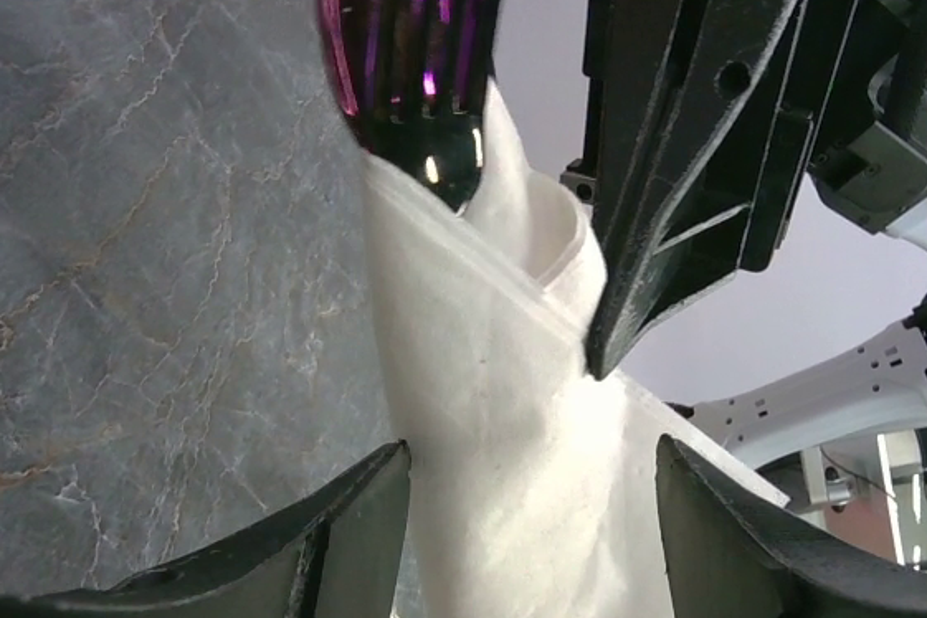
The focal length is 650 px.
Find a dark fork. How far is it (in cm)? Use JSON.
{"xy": [408, 40], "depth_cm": 10.3}
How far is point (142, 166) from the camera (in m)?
0.215
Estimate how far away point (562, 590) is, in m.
0.185
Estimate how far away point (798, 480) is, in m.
1.128
